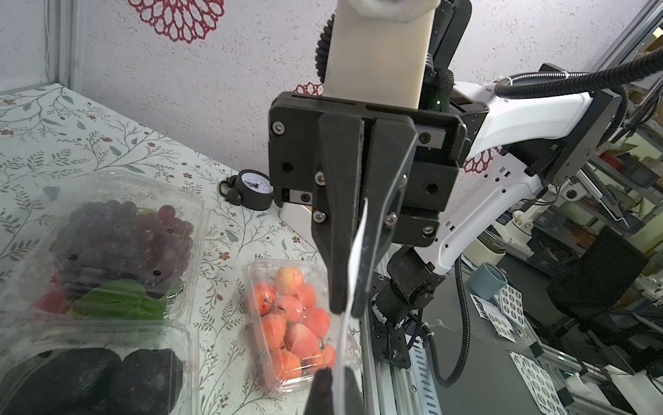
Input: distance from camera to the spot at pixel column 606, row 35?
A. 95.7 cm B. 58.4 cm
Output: B
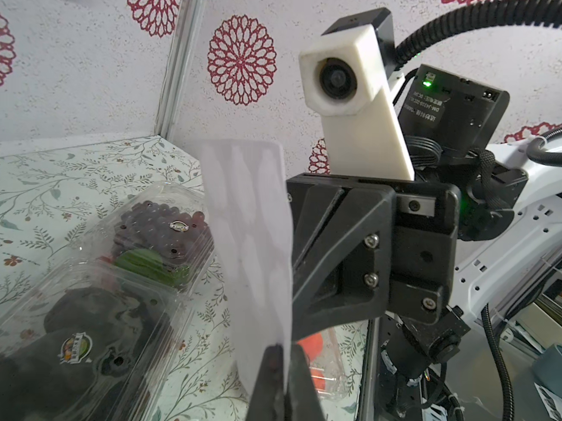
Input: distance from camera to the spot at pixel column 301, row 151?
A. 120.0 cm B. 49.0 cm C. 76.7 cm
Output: C
